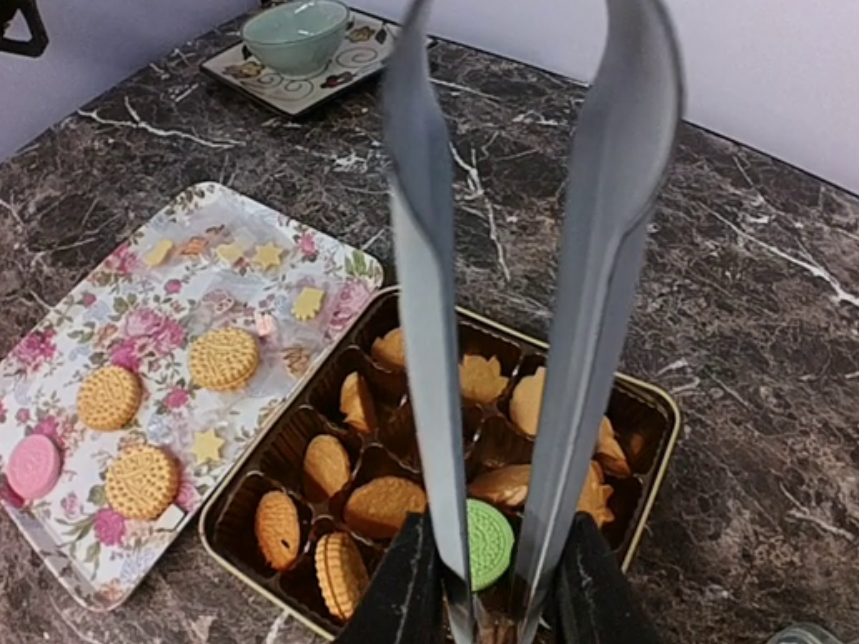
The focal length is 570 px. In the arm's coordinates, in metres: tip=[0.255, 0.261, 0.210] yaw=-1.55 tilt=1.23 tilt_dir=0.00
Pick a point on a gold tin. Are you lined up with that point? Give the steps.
Gold tin: pixel (641, 411)
Spot straight below the gripper: (476, 641)
Error right in the picture ~ 0.083 m
Error up in the picture ~ 0.110 m
Picture right, in the arm's axes = (cos(yaw), sin(yaw)) = (cos(-1.55), sin(-1.55)) = (0.021, -1.000)
Picture up, in the arm's axes = (-sin(yaw), cos(yaw)) = (1.000, 0.021)
Move = error right * picture right + error up * picture up = 0.083 * (0.021, -1.000) + 0.110 * (1.000, 0.021) = (0.112, -0.081) m
New position = tip + move = (0.255, 0.261) + (0.112, -0.081) = (0.367, 0.180) m
Length of the move = sqrt(0.112**2 + (-0.081)**2) = 0.138 m
Lined up (within 0.02 m)? 0.138 >= 0.02, so no
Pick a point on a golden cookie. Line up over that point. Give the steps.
Golden cookie: pixel (109, 395)
Spot straight below the gripper: (476, 641)
Error right in the picture ~ -0.241 m
Error up in the picture ~ 0.117 m
Picture right, in the arm's axes = (cos(yaw), sin(yaw)) = (cos(-1.55), sin(-1.55)) = (0.021, -1.000)
Picture up, in the arm's axes = (-sin(yaw), cos(yaw)) = (1.000, 0.021)
Move = error right * picture right + error up * picture up = -0.241 * (0.021, -1.000) + 0.117 * (1.000, 0.021) = (0.112, 0.243) m
New position = tip + move = (0.255, 0.261) + (0.112, 0.243) = (0.367, 0.504) m
Length of the move = sqrt(0.112**2 + 0.243**2) = 0.268 m
Lined up before moving (within 0.02 m)? 0.268 >= 0.02, so no
